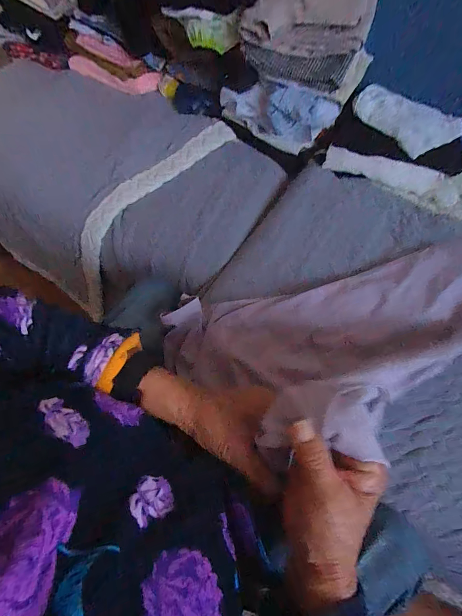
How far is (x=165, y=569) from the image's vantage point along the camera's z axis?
0.545ft

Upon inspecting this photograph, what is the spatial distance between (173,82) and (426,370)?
0.845 metres

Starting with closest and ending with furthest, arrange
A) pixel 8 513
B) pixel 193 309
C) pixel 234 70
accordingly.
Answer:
pixel 8 513
pixel 193 309
pixel 234 70

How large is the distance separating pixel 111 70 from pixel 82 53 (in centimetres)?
10.2

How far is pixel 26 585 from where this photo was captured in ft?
0.385

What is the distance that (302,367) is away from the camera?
443 millimetres

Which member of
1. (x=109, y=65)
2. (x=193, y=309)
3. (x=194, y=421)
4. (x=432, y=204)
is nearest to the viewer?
(x=194, y=421)

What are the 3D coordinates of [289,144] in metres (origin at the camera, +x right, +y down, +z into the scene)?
(0.120, -0.334, 0.701)

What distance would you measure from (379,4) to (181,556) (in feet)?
2.709

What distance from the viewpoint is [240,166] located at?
2.281 feet

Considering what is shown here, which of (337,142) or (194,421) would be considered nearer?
(194,421)

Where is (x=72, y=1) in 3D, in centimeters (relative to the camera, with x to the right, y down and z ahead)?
(-36.5, -68.7, 79.4)

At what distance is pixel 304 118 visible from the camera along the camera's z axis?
2.158 ft

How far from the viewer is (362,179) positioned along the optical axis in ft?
2.136

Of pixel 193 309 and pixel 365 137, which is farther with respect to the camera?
pixel 365 137

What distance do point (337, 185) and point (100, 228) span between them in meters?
0.479

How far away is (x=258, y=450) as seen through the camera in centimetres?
27.1

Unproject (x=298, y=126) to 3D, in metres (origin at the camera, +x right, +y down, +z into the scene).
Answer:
(0.132, -0.352, 0.672)

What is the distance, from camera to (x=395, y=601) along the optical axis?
0.309 m

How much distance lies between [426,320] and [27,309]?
502 millimetres

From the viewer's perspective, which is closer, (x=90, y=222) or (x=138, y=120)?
(x=90, y=222)

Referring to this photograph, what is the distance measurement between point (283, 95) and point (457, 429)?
0.646 meters

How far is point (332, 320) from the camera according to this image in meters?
0.468
